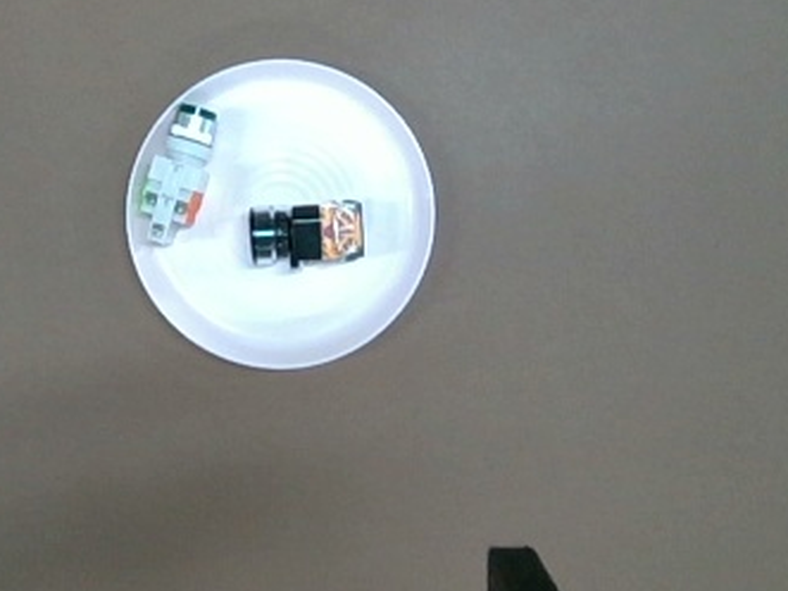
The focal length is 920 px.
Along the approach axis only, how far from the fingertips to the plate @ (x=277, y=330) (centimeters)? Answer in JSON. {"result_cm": 39.7}
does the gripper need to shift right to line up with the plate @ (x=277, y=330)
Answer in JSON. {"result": true}
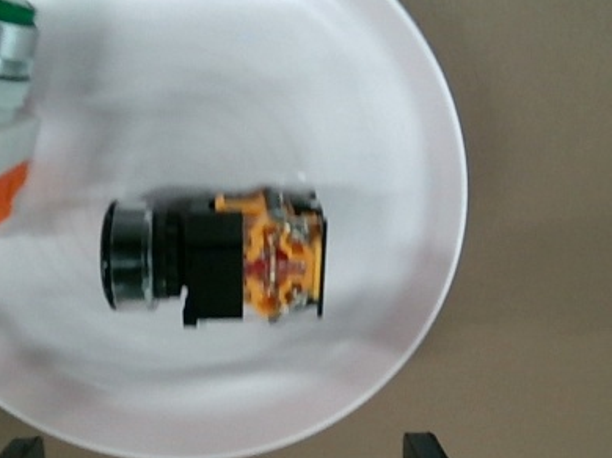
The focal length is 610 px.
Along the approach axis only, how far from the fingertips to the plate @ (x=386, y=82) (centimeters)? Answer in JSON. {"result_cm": 3.0}
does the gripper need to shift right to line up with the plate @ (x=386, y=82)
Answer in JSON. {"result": true}
